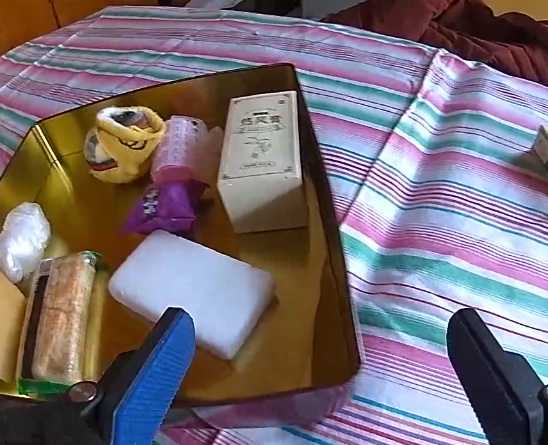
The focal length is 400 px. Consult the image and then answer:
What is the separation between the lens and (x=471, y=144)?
0.311m

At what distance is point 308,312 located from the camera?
23.8 cm

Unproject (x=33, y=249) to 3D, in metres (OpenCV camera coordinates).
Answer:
(-0.196, 0.024, 0.276)

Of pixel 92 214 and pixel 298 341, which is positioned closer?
pixel 298 341

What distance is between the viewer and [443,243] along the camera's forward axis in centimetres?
25.2

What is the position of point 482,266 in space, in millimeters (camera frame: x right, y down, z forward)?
(138, 31, 236)

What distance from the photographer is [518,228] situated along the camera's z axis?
0.251 m

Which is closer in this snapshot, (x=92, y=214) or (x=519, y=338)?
(x=519, y=338)

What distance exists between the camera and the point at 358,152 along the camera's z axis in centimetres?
32.0

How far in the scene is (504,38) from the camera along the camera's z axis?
0.464 m

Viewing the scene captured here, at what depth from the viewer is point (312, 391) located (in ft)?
0.513

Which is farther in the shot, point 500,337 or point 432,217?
point 432,217

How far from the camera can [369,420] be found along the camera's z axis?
0.188 m

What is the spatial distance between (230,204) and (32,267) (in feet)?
0.579

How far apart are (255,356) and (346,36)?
0.419 meters

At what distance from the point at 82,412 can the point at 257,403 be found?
0.102 m

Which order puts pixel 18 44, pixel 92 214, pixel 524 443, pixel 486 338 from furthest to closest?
pixel 18 44 → pixel 92 214 → pixel 486 338 → pixel 524 443

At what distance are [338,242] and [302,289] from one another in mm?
55

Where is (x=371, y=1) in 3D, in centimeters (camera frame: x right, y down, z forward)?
(15.3, -36.4, 55.9)

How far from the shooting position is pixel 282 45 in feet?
1.548

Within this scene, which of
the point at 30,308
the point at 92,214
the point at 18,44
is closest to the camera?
the point at 30,308

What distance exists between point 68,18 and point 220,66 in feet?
2.516

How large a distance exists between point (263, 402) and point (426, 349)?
10.5 cm
